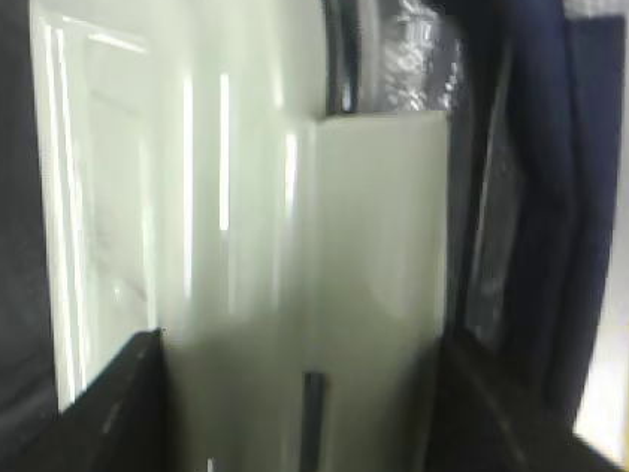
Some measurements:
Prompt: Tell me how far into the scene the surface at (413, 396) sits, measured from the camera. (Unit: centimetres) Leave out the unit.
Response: 10.5

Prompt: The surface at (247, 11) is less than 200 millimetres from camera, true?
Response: yes

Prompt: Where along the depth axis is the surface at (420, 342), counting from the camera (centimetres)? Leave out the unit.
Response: 10.3

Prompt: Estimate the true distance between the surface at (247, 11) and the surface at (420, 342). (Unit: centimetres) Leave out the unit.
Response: 5.0

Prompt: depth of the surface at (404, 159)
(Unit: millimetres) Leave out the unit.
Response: 95

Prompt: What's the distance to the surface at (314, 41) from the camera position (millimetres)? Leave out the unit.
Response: 91

